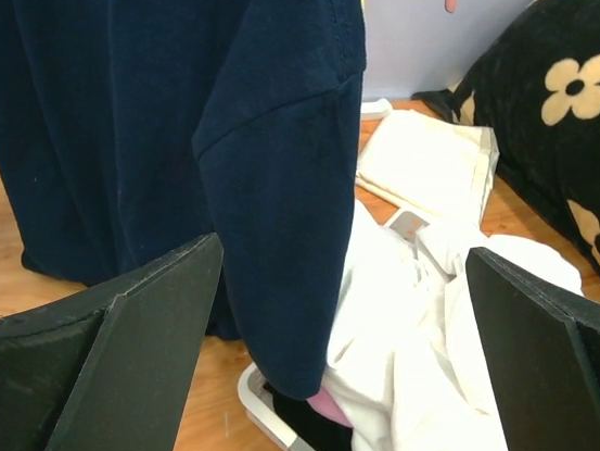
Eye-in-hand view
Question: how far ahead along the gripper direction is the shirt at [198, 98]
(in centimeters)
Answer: 10.4 cm along the approach axis.

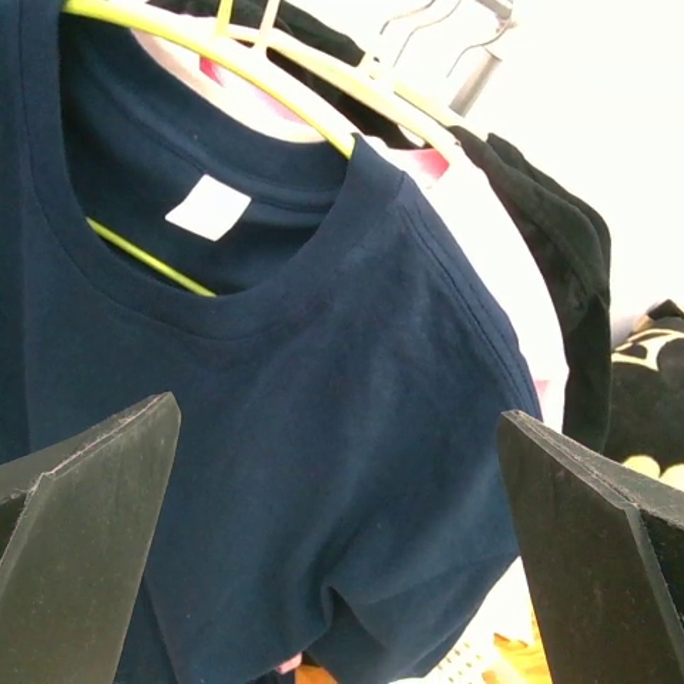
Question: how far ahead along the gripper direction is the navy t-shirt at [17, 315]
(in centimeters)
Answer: 11.9 cm along the approach axis.

